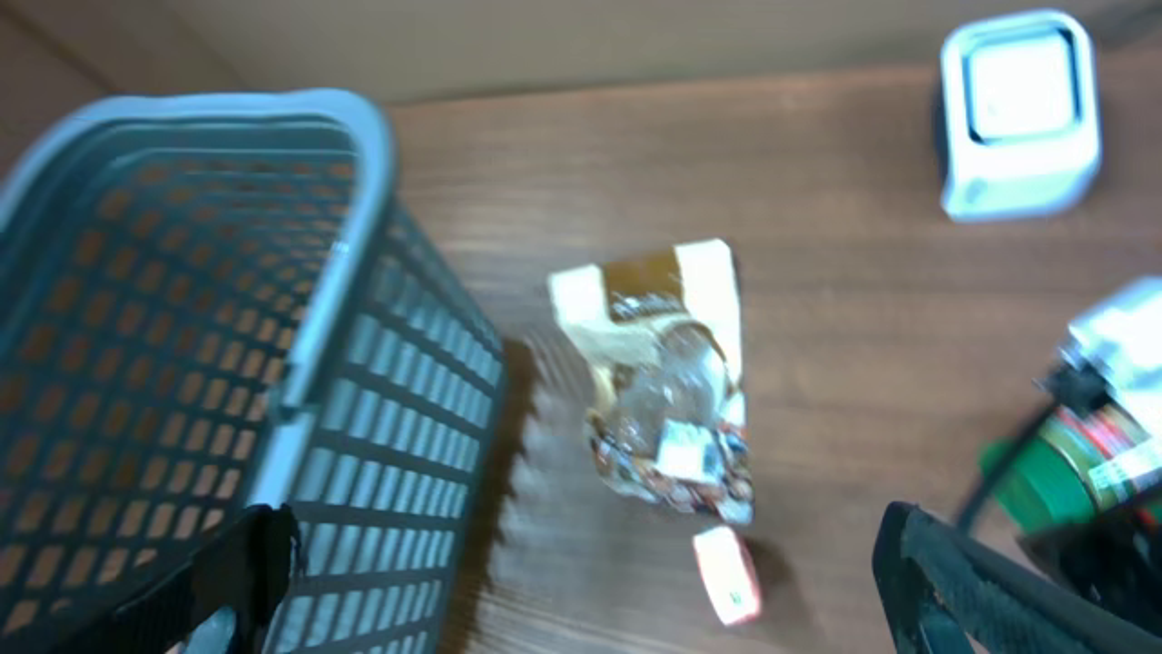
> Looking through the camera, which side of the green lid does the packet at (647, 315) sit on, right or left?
left
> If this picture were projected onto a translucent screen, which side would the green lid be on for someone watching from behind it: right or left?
left
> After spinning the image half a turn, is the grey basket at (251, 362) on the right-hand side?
yes
